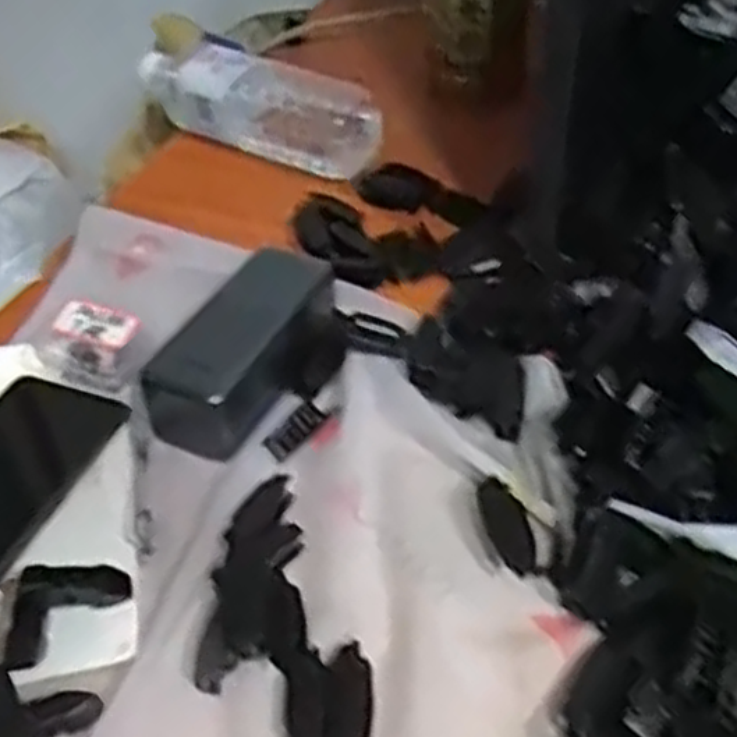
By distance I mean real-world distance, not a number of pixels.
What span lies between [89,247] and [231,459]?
19.8 cm

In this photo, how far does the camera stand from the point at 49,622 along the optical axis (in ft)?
1.516

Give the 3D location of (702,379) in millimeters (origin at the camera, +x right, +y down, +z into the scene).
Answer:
(164, 5, 504)

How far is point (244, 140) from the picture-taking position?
756mm

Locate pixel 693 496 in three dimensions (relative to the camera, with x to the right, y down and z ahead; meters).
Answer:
(0.145, 0.058, 0.461)

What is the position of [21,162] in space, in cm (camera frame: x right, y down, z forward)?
(-40.2, -23.9, 115.5)

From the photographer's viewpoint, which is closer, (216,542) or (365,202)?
(216,542)

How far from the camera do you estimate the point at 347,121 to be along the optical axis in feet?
2.338

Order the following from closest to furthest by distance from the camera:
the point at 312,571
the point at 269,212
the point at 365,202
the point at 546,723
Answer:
the point at 546,723 < the point at 312,571 < the point at 365,202 < the point at 269,212

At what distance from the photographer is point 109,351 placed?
57.9cm

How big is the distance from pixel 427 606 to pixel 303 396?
0.148m

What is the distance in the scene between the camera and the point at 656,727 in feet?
1.326

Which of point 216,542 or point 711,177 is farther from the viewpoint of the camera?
point 711,177

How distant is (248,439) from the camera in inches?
21.59

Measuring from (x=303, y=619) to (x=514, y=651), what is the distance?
0.096 meters

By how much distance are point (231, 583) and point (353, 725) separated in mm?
89

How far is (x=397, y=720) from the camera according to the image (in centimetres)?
43.2

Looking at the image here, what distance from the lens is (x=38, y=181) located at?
3.848ft

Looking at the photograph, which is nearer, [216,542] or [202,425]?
[216,542]

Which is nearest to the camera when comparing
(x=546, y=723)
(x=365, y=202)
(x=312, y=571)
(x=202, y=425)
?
(x=546, y=723)

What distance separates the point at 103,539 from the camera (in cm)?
49.3

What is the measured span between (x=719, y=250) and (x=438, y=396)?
0.173 meters

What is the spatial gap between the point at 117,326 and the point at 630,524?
0.302 m
